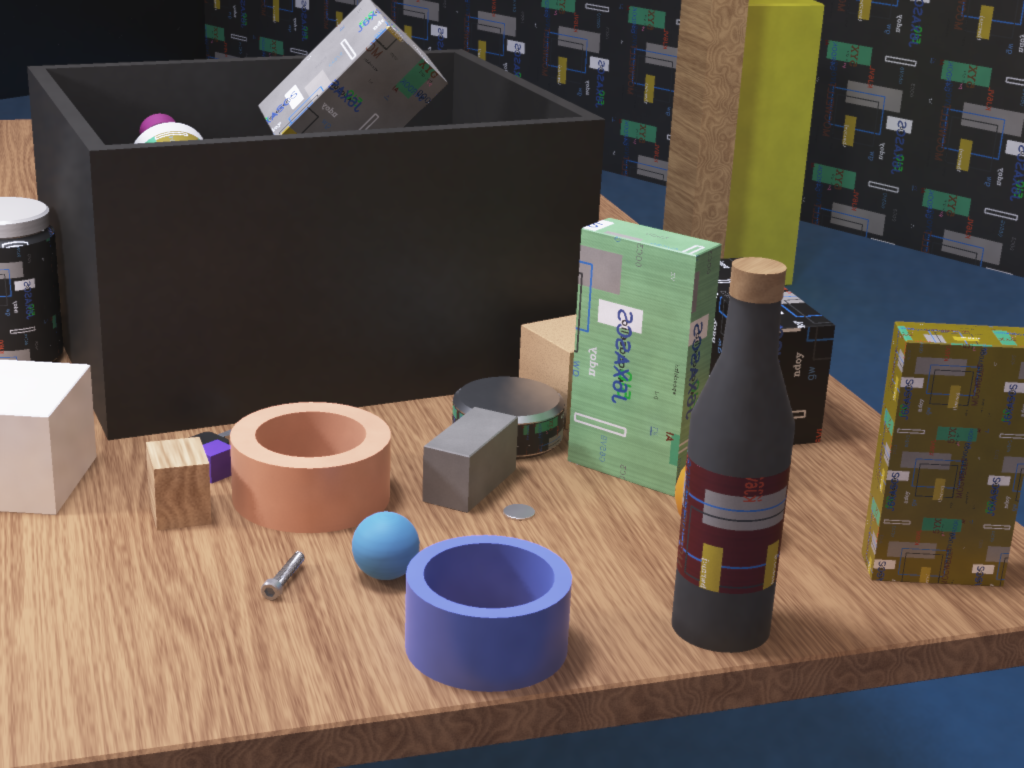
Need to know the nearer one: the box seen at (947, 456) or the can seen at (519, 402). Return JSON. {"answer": "box"}
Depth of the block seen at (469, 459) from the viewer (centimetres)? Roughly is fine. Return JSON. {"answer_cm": 105}
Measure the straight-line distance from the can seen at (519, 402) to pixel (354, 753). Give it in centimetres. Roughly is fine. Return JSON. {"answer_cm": 38}
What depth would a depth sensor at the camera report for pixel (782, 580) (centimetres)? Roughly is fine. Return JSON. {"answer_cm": 100}
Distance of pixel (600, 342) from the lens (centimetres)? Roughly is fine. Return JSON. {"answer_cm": 111}
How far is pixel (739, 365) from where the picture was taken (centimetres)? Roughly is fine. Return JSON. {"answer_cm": 87}
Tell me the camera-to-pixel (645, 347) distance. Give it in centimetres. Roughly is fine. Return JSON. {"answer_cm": 108}
